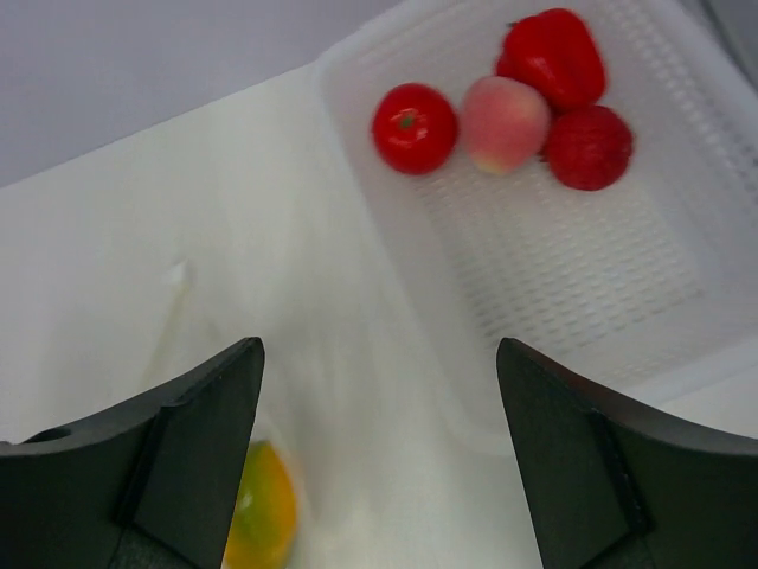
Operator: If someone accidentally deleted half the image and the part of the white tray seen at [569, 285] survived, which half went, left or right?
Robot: left
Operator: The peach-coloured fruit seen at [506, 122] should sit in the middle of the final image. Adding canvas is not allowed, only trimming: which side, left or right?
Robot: left
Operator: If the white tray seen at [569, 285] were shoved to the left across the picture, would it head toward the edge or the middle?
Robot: the middle
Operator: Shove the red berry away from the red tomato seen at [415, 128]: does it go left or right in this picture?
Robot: right
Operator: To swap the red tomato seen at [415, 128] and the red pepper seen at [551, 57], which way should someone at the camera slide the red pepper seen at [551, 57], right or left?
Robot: left
